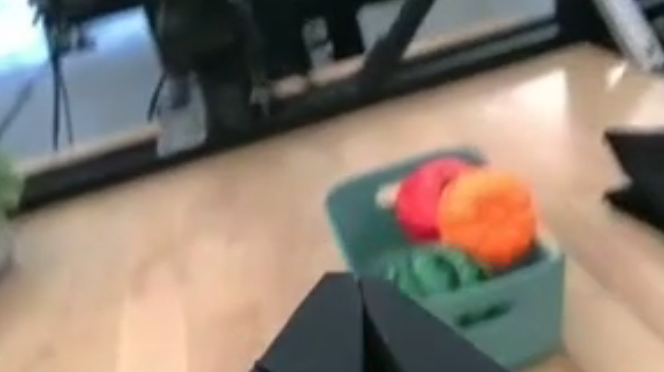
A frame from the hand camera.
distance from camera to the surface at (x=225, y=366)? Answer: 433 millimetres.
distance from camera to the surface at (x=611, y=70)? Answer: 687 millimetres.
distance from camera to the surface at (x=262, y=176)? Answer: 669 millimetres.
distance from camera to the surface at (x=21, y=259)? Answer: 635 millimetres.
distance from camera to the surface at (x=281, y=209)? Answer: 600 millimetres.
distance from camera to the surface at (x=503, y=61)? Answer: 769 millimetres.
